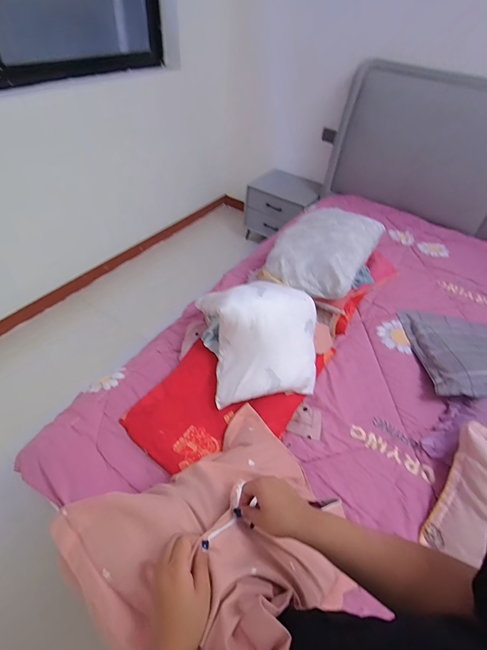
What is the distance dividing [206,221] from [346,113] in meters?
1.11

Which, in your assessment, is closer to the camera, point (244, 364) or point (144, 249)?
point (244, 364)

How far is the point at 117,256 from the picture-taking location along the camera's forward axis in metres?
2.19

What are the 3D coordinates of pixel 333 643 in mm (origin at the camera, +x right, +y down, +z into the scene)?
(115, 409, 419)

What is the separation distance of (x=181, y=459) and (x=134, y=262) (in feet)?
5.30

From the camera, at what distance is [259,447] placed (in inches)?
31.95

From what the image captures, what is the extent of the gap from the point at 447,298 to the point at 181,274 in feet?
5.12

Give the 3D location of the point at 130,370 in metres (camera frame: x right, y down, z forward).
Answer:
(-0.369, 0.149, 1.065)

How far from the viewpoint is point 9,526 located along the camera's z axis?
122.8cm

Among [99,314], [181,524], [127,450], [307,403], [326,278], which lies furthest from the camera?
[99,314]

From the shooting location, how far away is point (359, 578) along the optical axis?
0.38m

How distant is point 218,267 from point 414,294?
4.397 ft

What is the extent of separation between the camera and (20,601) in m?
1.13

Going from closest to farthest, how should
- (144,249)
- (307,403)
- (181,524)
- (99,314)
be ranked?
(181,524), (307,403), (99,314), (144,249)

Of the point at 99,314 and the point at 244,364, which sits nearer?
the point at 244,364

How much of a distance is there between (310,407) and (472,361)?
53.4 cm

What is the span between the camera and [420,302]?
1.41 meters

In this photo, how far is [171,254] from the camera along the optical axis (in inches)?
86.75

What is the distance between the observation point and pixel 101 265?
2.10 m

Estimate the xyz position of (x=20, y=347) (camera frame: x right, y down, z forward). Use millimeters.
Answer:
(-1204, 123, 1755)

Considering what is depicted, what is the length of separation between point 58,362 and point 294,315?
1.51 metres

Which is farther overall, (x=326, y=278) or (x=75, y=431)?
(x=326, y=278)

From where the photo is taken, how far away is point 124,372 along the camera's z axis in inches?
41.77
